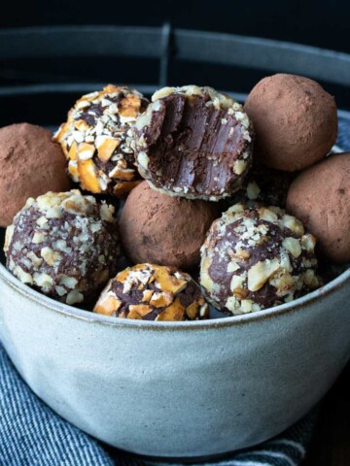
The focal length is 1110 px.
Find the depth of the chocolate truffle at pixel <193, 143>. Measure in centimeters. About 29.5 cm.
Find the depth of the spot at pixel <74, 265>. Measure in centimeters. About 29.3 cm.
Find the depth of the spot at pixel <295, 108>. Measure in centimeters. About 30.1 cm.
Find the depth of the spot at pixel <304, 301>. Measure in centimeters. About 28.5 cm.
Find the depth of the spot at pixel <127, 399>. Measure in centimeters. About 29.7 cm.
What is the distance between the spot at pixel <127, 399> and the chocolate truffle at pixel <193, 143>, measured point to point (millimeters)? About 71 mm.
